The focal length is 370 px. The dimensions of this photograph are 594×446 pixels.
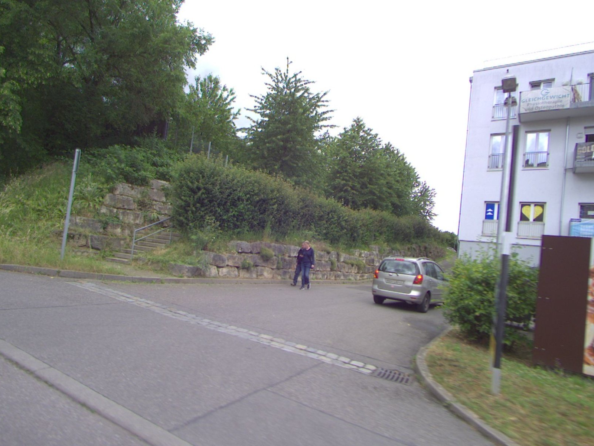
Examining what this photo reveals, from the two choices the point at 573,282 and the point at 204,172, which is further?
the point at 204,172

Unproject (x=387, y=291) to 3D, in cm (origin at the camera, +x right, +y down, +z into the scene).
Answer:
(276, 203, 1128)

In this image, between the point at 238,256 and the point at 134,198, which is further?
the point at 134,198

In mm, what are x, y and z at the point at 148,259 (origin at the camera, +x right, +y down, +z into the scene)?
(-4555, 1071, 11047)

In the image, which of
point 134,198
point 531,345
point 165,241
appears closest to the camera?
point 531,345

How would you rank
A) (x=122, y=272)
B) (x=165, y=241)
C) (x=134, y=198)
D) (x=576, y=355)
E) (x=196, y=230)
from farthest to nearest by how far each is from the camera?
(x=134, y=198) → (x=165, y=241) → (x=196, y=230) → (x=122, y=272) → (x=576, y=355)

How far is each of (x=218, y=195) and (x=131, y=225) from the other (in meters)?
3.66

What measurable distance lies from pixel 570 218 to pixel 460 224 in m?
6.13

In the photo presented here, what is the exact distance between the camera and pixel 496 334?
712 cm

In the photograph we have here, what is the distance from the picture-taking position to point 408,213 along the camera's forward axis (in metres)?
44.2

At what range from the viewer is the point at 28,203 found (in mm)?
11817

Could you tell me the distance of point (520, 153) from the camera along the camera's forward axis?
4.34m

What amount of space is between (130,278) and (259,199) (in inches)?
246

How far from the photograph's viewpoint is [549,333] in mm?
6089

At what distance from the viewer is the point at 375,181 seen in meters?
35.8

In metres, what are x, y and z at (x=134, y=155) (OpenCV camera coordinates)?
(-7.08, -2.80, 15.79)

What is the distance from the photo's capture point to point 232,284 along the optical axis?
11422mm

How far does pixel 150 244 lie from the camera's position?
12.8 m

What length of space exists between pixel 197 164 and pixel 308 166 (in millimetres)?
14934

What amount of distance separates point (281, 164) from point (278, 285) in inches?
514

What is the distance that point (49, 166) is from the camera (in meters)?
15.6

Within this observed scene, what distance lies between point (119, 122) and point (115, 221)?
5.99 m
